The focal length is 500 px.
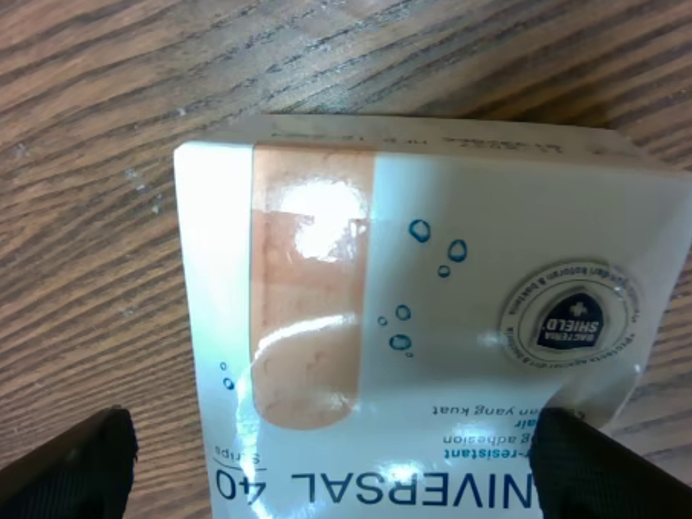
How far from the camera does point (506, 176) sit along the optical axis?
0.07 meters

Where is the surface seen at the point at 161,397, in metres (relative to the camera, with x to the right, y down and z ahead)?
(-0.054, 0.040, 0.142)

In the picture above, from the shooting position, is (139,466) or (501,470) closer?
(501,470)

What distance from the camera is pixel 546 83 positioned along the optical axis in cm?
10.0

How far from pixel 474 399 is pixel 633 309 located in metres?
0.03

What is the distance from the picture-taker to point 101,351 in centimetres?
13.9

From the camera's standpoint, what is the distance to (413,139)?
8.0 centimetres

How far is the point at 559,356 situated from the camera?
3.16 inches

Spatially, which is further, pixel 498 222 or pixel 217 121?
pixel 217 121

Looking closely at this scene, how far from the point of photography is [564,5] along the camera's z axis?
95 mm

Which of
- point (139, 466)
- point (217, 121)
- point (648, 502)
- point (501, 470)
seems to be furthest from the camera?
point (139, 466)

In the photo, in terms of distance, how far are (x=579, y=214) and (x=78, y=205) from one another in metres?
0.11

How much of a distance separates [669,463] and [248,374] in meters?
0.11

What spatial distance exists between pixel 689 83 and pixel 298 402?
9.6 centimetres

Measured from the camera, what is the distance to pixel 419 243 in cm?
7.4

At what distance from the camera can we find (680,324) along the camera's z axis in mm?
115

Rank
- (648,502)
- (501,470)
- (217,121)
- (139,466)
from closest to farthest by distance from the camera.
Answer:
(648,502), (501,470), (217,121), (139,466)

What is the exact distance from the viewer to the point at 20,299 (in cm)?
13.6

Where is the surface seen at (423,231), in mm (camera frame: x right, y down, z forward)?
(11, -4, 73)

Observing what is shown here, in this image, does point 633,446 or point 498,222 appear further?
point 633,446

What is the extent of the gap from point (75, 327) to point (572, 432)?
0.413 feet

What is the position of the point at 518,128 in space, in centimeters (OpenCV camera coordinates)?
(3.2, -2.4, 9.4)

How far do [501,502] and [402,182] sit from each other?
64 mm
